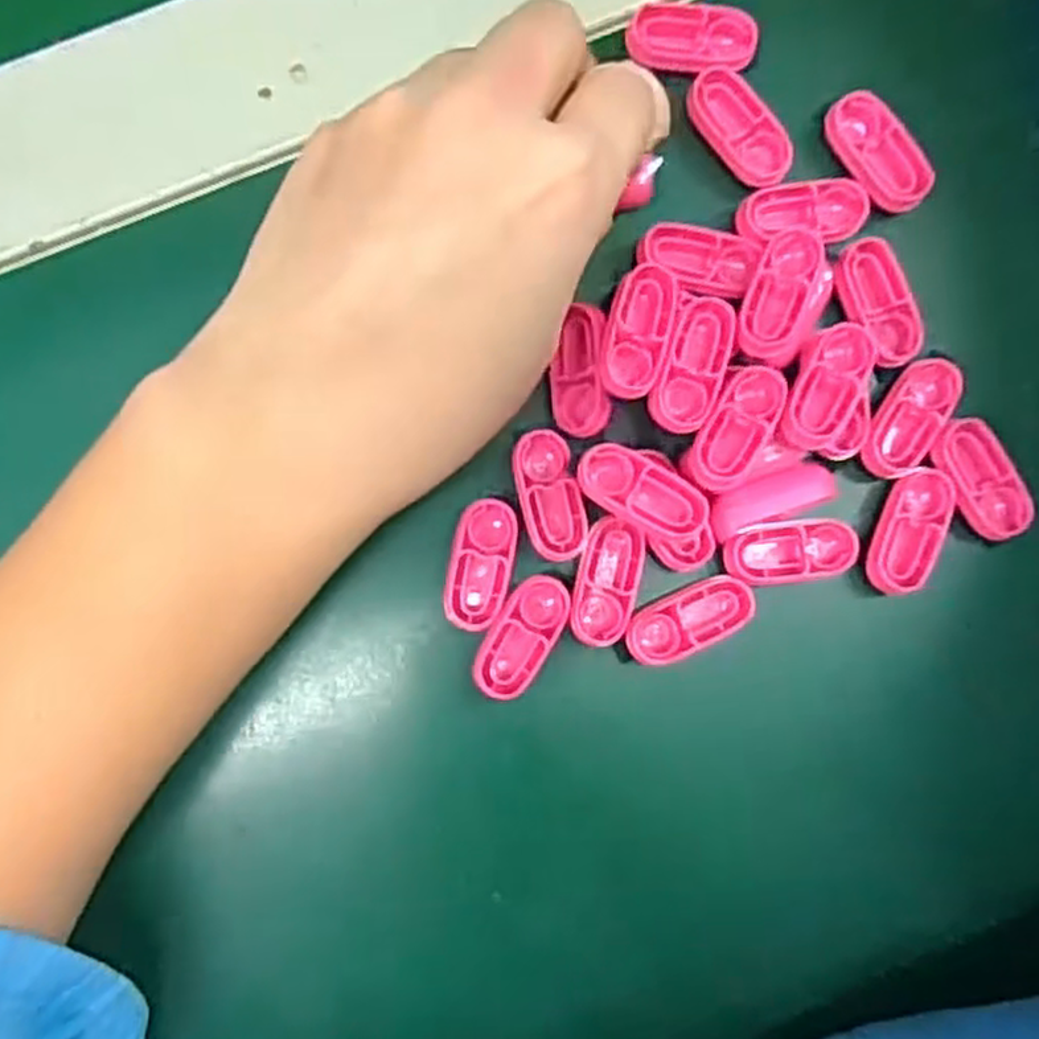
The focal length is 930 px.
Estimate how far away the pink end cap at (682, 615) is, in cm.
24.3
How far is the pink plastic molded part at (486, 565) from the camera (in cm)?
24.0
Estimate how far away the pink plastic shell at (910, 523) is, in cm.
24.6
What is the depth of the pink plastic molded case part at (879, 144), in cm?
24.6
